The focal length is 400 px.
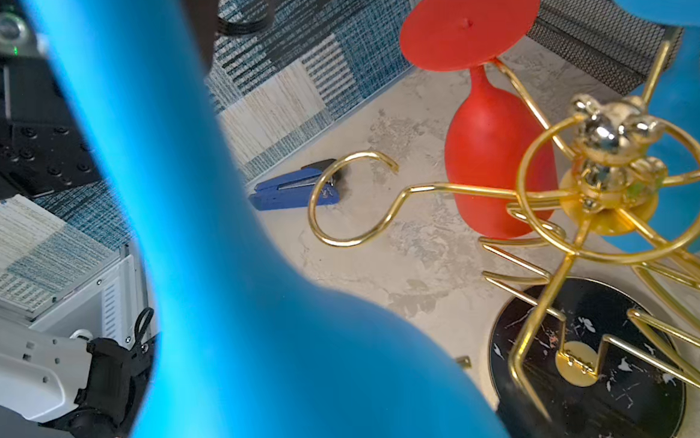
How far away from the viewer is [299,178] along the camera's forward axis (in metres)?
0.620

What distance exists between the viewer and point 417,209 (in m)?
0.545

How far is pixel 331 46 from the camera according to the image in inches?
26.30

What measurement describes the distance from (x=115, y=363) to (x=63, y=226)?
329 mm

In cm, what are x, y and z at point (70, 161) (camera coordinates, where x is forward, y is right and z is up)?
(20.1, -14.1, 2.7)

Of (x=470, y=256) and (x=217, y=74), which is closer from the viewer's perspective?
(x=470, y=256)

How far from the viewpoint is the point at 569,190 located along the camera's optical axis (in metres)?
0.170

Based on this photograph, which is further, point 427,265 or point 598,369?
point 427,265

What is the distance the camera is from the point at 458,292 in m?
0.470

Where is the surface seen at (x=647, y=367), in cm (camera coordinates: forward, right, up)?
(35.6, 25.1, -11.6)

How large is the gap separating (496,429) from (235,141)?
2.291 feet

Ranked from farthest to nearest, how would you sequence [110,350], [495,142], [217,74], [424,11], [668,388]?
[217,74] → [110,350] → [668,388] → [495,142] → [424,11]

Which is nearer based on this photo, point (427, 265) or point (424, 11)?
point (424, 11)

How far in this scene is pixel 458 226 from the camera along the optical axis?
509mm

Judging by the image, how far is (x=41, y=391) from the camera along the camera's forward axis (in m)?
0.396

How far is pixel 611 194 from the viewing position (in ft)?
0.512

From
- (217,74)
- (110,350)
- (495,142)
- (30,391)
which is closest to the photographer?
(495,142)

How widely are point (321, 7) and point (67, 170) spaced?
1.682ft

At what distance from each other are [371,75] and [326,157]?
190 mm

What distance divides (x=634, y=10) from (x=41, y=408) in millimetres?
551

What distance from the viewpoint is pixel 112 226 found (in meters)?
0.718

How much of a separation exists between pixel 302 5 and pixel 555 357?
0.546 metres

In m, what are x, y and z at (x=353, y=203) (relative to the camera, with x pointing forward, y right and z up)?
(0.591, 0.005, 0.023)
